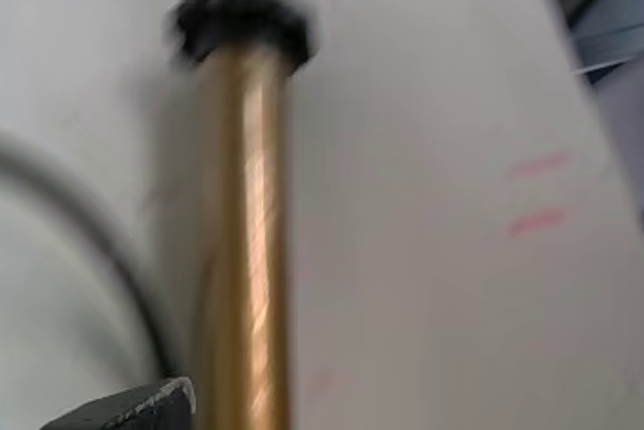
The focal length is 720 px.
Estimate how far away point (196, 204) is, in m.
0.228
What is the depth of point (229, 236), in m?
0.201
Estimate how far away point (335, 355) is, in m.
0.224
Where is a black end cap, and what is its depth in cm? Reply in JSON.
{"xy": [220, 15], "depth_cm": 20.3}
